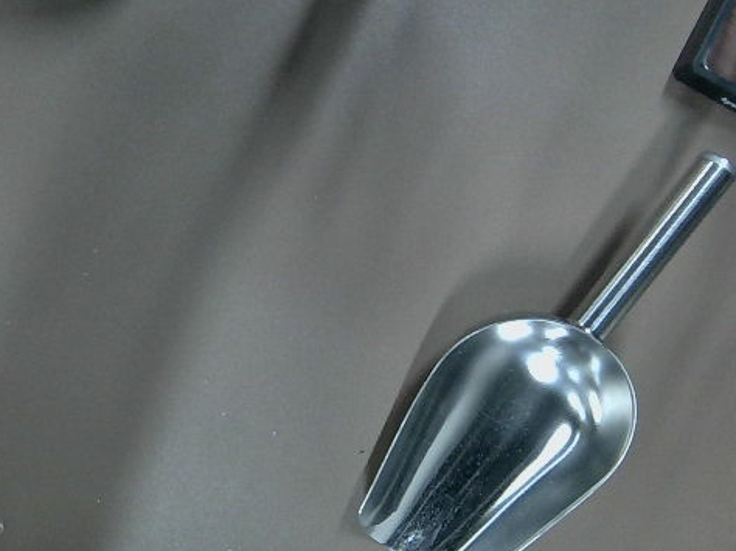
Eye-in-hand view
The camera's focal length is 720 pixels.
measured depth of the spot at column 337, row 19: 35 centimeters.
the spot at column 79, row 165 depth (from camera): 34 centimeters.
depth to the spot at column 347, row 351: 36 centimeters.
